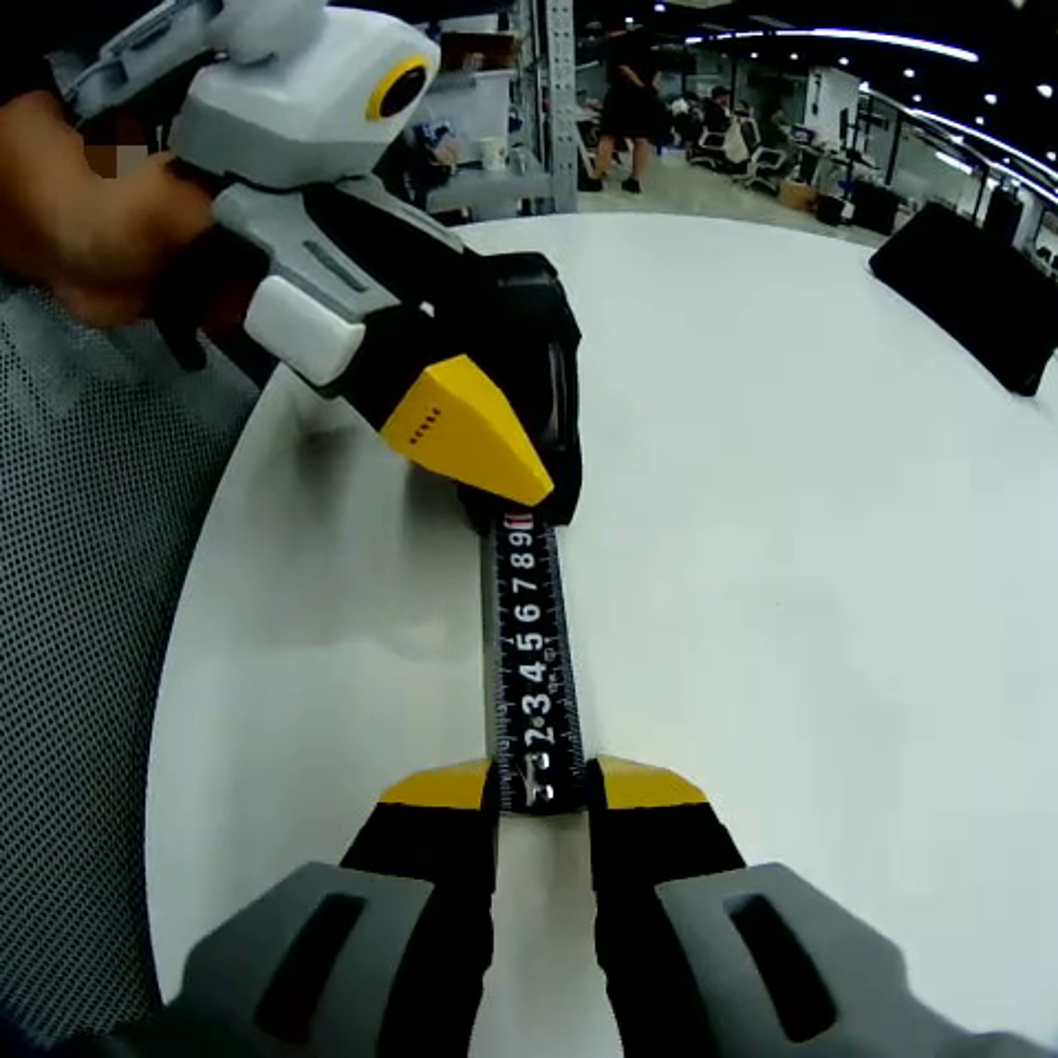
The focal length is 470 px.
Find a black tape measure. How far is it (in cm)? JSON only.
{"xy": [538, 748], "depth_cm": 11.3}
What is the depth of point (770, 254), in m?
0.350
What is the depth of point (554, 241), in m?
0.362
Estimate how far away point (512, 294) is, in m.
0.128
